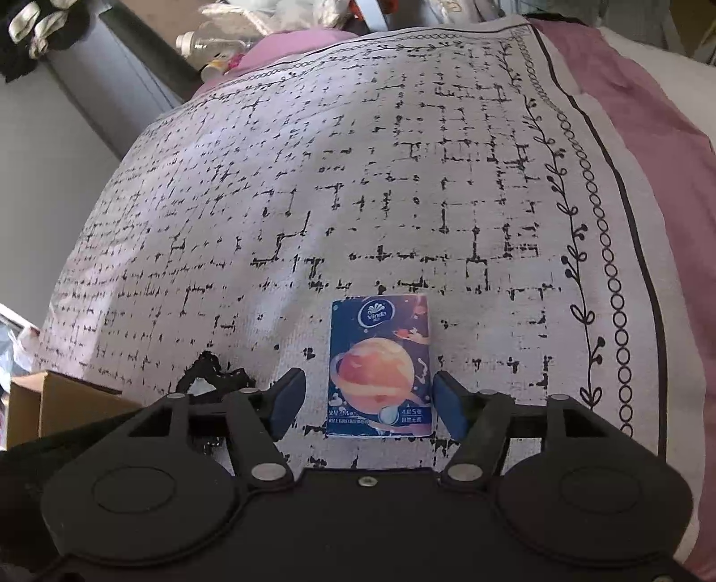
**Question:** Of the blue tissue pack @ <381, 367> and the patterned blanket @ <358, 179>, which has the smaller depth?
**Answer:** the blue tissue pack

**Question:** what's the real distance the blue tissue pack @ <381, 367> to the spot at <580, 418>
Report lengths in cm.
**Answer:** 8.2 cm

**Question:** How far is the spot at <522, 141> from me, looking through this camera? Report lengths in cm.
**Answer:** 23.3 cm

